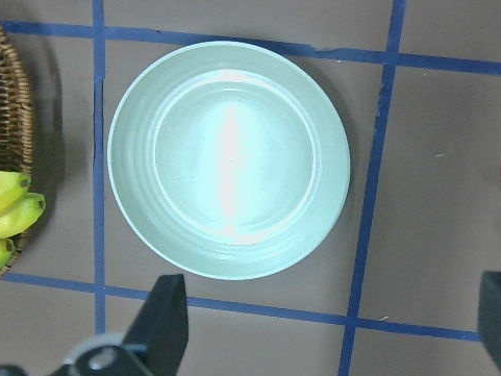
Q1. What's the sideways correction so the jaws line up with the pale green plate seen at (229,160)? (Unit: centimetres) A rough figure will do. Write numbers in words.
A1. left by seven centimetres

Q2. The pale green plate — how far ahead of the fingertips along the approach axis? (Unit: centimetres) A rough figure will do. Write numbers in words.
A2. twenty-five centimetres

